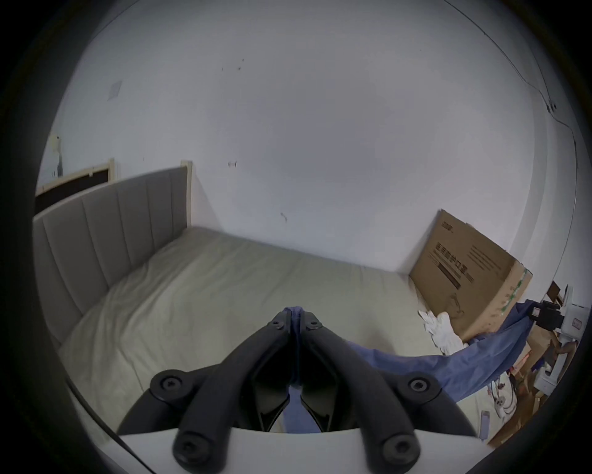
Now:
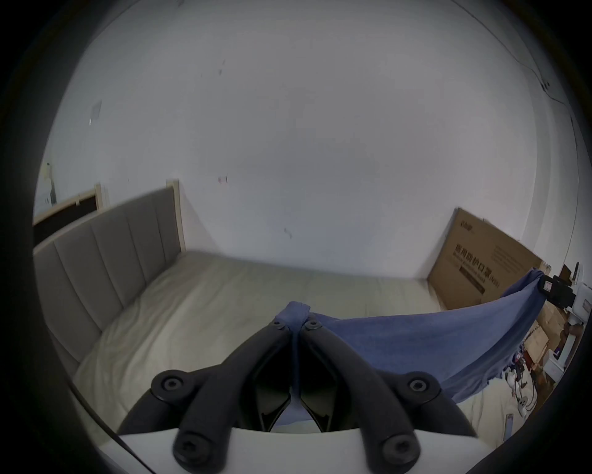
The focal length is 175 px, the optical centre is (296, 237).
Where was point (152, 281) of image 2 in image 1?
[159, 248]
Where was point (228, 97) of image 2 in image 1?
[244, 93]
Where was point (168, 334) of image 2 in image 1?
[172, 291]
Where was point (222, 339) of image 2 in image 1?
[220, 297]
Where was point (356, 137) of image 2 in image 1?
[351, 139]
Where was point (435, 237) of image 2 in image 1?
[417, 235]
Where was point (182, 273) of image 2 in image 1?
[187, 244]
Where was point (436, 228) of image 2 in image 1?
[419, 227]
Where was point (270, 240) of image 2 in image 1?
[268, 222]
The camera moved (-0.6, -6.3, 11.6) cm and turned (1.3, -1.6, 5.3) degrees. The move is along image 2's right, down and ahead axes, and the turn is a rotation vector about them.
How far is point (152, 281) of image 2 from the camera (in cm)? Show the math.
Same point in image 1: (159, 248)
Lens distortion: too large to triangulate
Estimated depth ≈ 58.6 cm
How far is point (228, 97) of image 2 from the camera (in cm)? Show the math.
Same point in image 1: (244, 93)
Lens distortion: too large to triangulate
Estimated depth ≈ 57.5 cm
